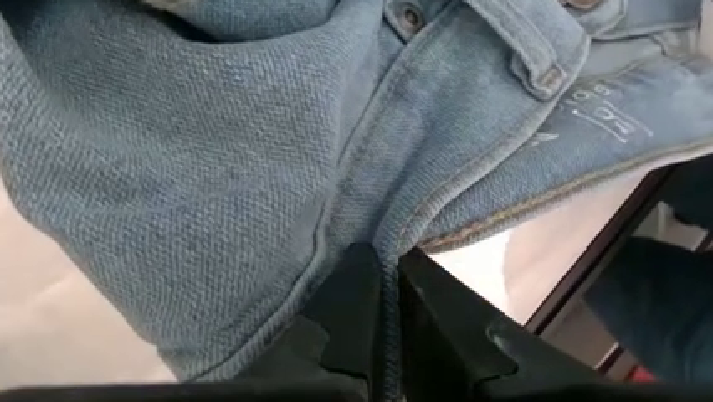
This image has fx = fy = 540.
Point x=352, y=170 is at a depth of 12.1 centimetres.
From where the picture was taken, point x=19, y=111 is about 9.4 centimetres away.
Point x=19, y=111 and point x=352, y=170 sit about 6.6 centimetres from each other.
